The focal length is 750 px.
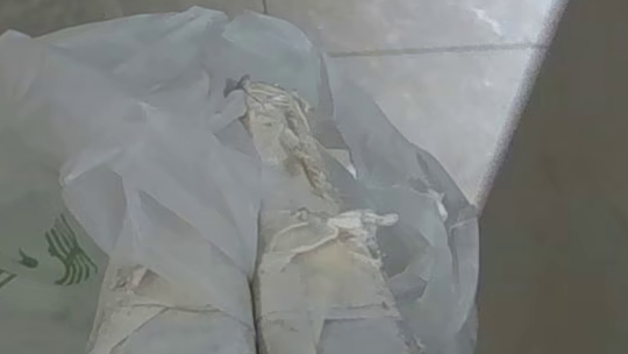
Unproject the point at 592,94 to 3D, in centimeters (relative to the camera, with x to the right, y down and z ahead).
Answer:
(11.0, -3.4, 33.2)

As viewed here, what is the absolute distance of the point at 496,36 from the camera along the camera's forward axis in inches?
48.82

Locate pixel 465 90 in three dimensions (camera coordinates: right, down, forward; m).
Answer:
(0.213, -0.128, 1.161)

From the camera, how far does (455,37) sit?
1.230 m

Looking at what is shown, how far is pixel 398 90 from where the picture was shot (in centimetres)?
114.8

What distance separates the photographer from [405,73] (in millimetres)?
1174

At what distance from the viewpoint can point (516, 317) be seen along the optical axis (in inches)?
16.76

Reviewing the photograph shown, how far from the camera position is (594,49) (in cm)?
32.8

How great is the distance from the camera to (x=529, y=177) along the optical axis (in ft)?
1.301

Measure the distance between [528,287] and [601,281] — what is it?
0.253 ft

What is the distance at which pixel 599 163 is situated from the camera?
32.9cm

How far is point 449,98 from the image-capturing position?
114.8 centimetres

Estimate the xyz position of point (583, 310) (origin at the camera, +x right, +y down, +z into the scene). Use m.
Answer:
(0.111, 0.056, 0.352)
